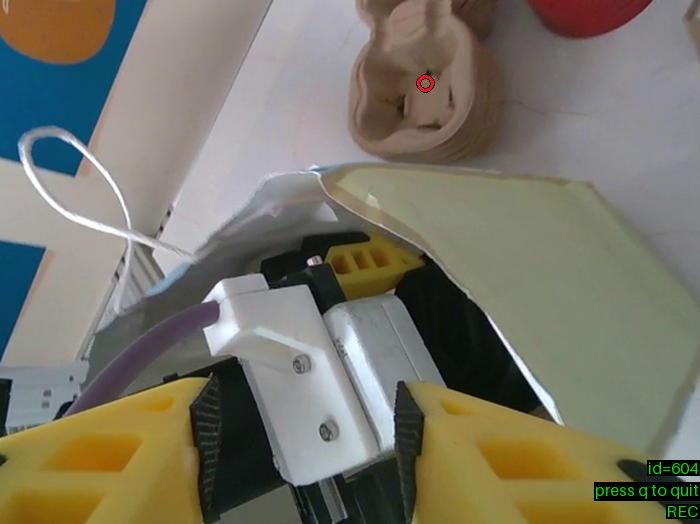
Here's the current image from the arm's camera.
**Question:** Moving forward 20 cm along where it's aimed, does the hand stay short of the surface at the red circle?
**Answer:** Yep

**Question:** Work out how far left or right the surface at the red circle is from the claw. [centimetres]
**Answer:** Right: 9.9 cm

